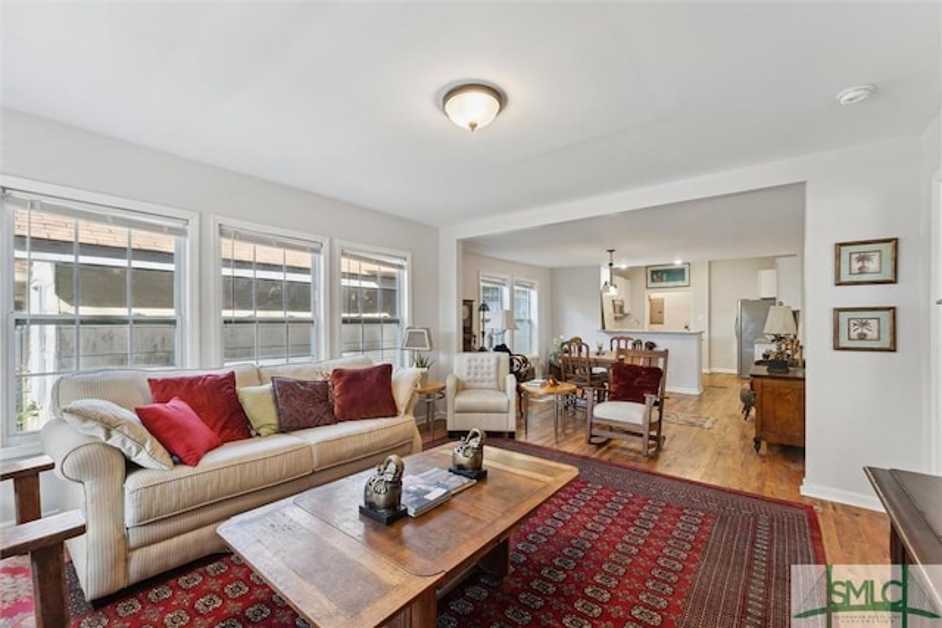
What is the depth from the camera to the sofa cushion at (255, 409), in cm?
281.6
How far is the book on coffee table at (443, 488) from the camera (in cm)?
189.7
